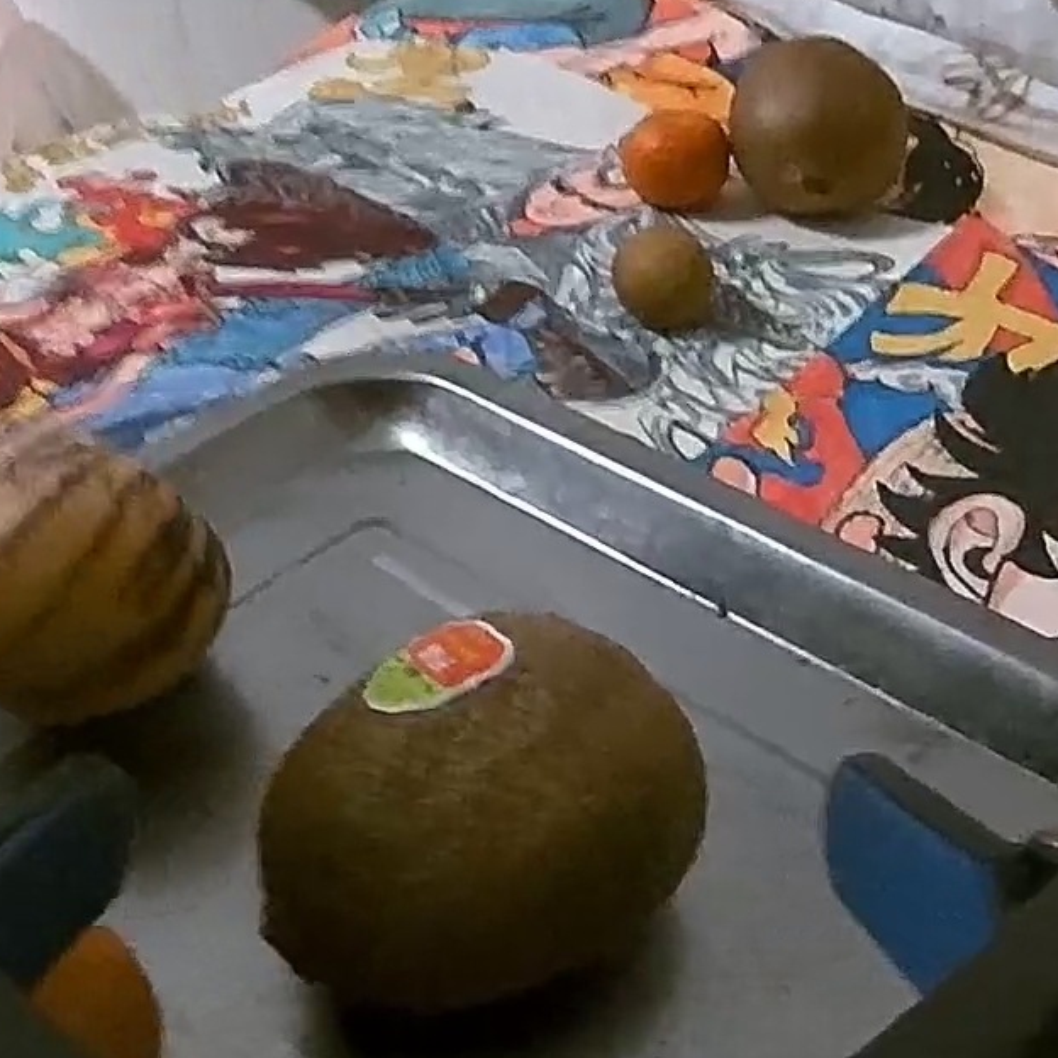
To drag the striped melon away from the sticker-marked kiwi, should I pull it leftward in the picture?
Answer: yes
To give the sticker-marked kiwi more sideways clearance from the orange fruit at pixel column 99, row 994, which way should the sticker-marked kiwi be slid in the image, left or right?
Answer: right
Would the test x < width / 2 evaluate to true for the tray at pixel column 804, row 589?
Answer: no
